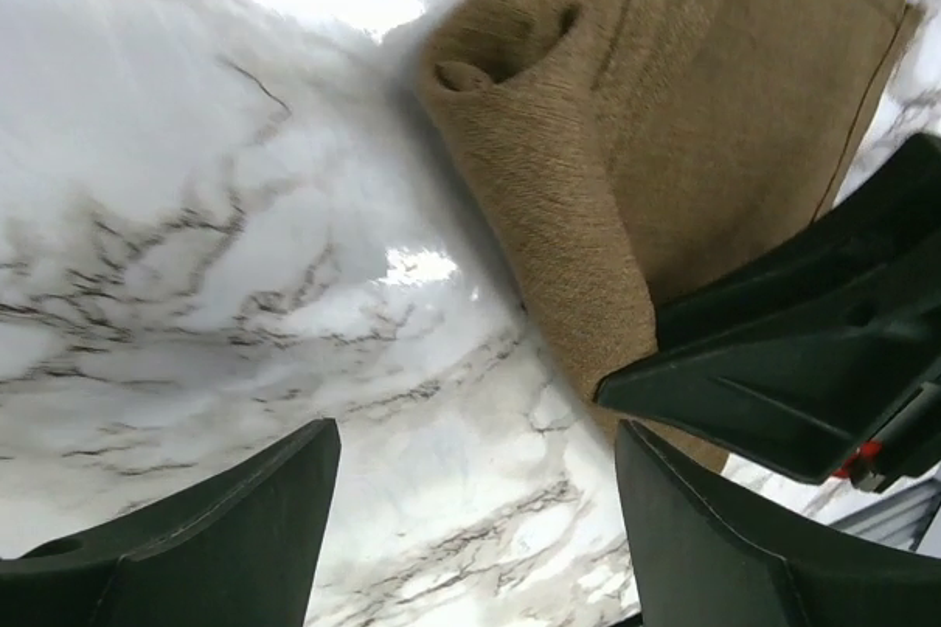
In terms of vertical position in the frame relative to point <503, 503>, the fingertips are further up.
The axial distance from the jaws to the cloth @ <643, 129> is 105mm.
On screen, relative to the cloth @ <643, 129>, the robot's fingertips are lower.
